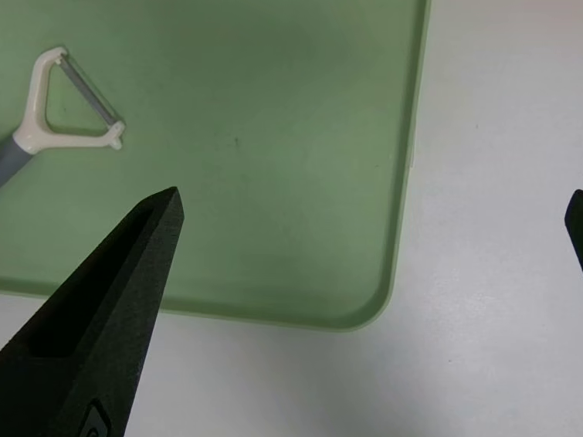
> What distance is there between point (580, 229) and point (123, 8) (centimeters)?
30.1 cm
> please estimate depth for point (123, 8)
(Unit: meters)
0.319 m
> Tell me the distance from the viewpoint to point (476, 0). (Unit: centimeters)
30.0 cm
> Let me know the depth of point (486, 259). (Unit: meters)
0.321 m
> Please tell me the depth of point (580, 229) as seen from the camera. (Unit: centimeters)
10.5 cm
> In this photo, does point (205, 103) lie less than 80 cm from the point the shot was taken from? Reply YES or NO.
YES
